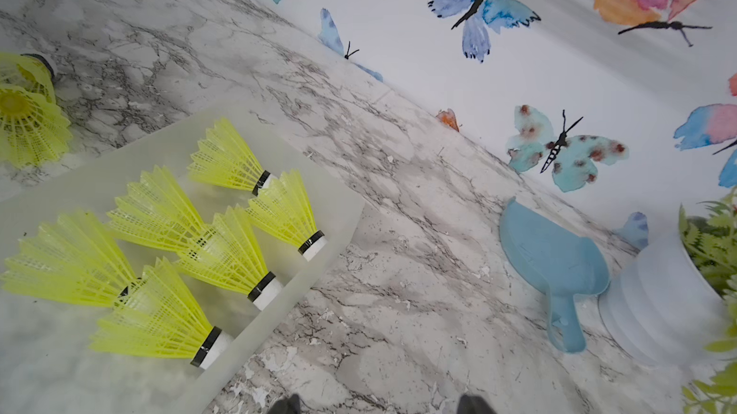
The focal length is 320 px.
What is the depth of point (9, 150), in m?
0.26
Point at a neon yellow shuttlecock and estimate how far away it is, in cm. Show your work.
Location: (227, 166)
Opposite edges: (205, 182), (249, 148)
Span in pixels = sqrt((249 - 205)^2 + (182 - 148)^2) = 56 px
Physical span ≈ 4.8 cm
Distance from the camera = focal length * physical span / span in pixels = 320 * 4.8 / 56 = 27.4 cm
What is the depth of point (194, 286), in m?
0.26
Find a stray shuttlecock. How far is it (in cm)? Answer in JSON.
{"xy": [157, 220], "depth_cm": 22.3}
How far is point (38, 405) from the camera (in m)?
0.19
